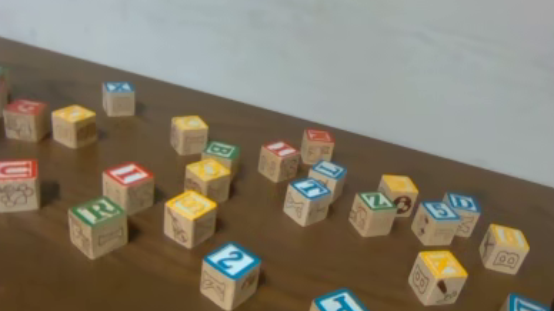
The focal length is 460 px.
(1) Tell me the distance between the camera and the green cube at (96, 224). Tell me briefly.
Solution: Maybe 33.1 cm.
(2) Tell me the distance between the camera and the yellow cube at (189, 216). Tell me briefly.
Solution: Maybe 35.6 cm.
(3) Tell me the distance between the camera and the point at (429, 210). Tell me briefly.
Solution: Maybe 41.7 cm.
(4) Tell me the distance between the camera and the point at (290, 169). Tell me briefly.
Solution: Maybe 48.2 cm.
